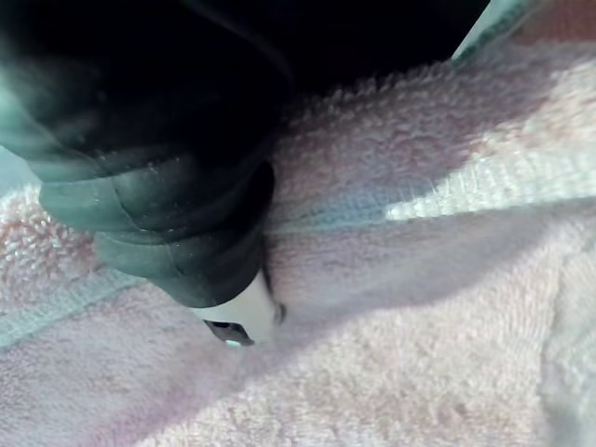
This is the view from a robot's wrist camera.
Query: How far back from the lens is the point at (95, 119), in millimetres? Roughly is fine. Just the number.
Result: 45
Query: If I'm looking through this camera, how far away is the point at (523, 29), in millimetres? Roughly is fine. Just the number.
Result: 69
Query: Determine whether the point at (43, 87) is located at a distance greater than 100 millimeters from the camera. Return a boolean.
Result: false
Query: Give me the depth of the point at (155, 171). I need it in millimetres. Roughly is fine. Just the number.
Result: 54
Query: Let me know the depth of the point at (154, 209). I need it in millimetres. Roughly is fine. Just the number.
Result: 58
